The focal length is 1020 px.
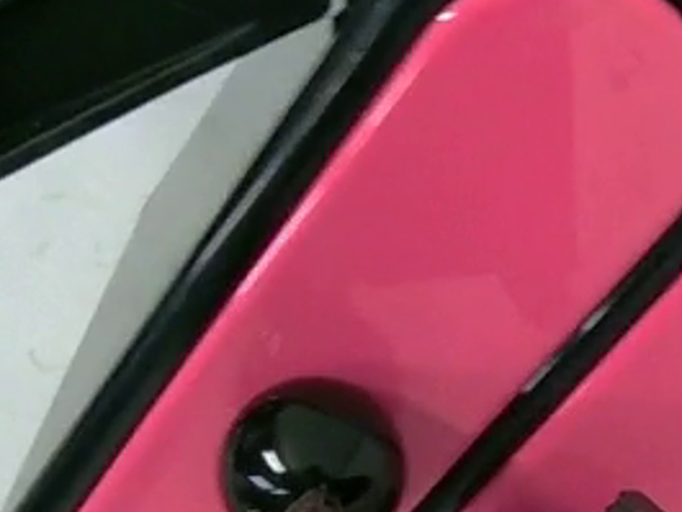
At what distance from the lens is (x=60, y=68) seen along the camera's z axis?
0.589ft

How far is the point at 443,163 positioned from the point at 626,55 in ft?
0.10

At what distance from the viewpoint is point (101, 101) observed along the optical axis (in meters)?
0.18

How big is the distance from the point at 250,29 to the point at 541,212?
59 millimetres

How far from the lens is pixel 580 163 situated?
0.16 m

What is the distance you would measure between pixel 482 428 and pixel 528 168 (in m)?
0.05

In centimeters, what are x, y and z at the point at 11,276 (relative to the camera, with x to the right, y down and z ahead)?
(-14.1, 1.0, 46.5)

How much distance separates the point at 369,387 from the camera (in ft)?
0.56

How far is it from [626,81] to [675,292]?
1.46 inches

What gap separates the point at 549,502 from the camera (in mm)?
181

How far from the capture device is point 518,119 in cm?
15.3

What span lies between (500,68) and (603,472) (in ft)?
0.25

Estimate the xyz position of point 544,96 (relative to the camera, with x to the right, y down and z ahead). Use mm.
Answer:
(31, -24, 152)

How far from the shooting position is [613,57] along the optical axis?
149mm

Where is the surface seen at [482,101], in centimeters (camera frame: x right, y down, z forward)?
(2.1, -2.3, 15.3)

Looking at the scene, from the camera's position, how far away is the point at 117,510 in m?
0.18

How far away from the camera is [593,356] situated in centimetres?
17.1

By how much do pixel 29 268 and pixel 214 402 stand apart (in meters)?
0.31
